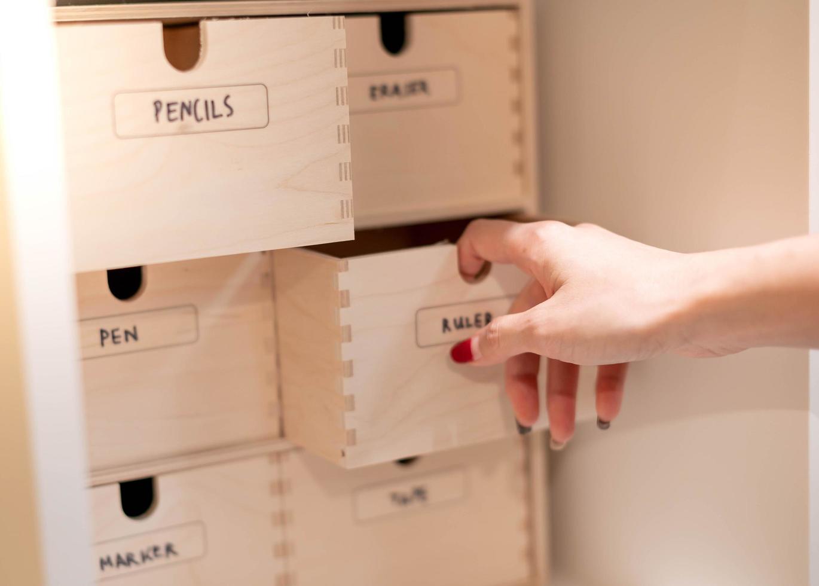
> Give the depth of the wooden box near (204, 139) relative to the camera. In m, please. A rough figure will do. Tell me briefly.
From the viewpoint of this photo, the wooden box near (204, 139) is 0.72 metres away.
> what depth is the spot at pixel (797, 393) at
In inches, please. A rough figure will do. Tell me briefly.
The z-distance from the camera to the spot at pixel (797, 393) is 30 inches.
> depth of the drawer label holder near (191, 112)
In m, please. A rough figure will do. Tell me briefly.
In camera coordinates, the drawer label holder near (191, 112) has a depth of 0.72 metres.
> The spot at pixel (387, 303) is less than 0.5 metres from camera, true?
No.
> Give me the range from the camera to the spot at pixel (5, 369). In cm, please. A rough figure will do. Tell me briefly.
The estimated depth of the spot at pixel (5, 369) from the camera is 63 centimetres.
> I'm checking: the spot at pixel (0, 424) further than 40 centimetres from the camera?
Yes.
